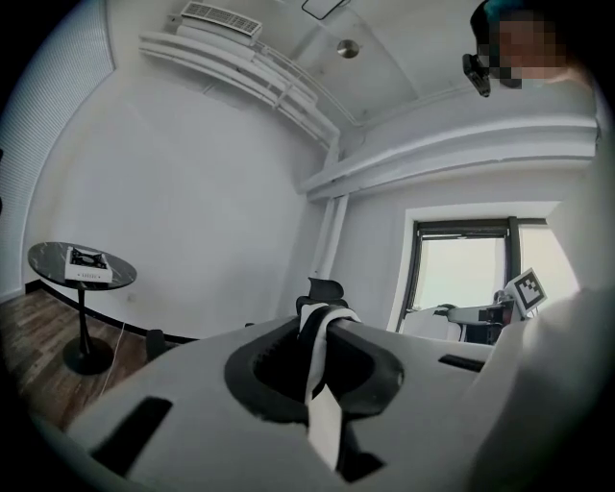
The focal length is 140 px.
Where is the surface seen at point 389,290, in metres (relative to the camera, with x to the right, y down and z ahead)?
(0.683, 0.381, 1.089)

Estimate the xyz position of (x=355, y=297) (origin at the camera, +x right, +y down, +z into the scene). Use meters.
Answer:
(0.449, 0.498, 1.298)

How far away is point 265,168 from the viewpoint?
1.566 meters

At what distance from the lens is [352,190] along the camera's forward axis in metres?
1.442

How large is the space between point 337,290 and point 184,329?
5.064ft

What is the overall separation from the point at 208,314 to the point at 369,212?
78.42 inches

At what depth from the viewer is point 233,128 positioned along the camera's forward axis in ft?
4.229

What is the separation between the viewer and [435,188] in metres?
0.996

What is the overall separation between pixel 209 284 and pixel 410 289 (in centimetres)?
195.5

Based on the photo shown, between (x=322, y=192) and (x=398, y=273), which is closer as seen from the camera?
(x=398, y=273)

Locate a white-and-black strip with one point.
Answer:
(317, 370)

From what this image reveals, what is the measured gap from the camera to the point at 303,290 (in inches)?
75.53

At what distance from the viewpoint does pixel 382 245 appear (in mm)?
1256

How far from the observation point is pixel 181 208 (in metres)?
1.068

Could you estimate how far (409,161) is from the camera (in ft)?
2.943

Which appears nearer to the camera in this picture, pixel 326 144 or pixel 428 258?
pixel 428 258

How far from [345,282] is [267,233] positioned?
100.9cm

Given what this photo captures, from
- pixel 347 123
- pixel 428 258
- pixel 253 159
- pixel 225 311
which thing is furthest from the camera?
pixel 347 123
